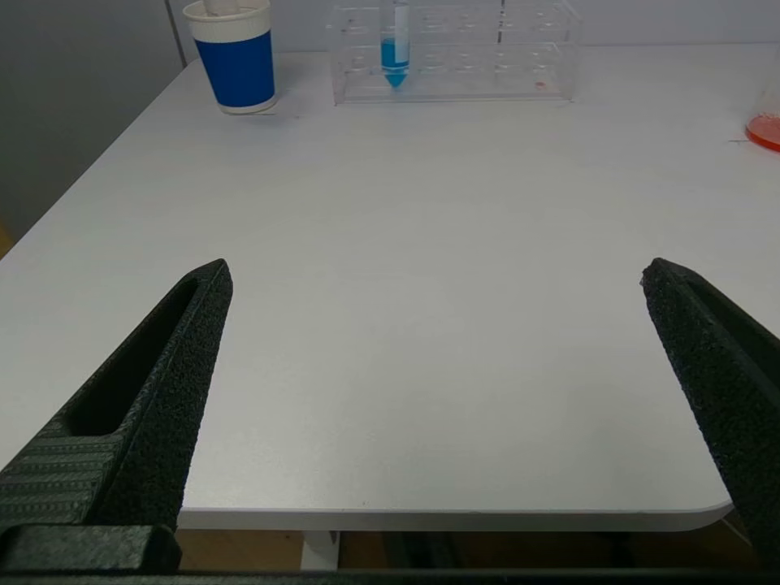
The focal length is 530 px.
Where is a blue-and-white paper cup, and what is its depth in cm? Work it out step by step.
Position in the image: (235, 41)
Edge pixels: (201, 59), (271, 54)
Apparent size = √((271 - 201)² + (59 - 54)²) = 70 px
Real size ≈ 6.5 cm
Depth = focal length × real size / apparent size = 530 × 6.5 / 70 = 49.2 cm
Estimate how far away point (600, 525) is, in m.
0.211
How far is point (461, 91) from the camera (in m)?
0.538
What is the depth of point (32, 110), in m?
0.768
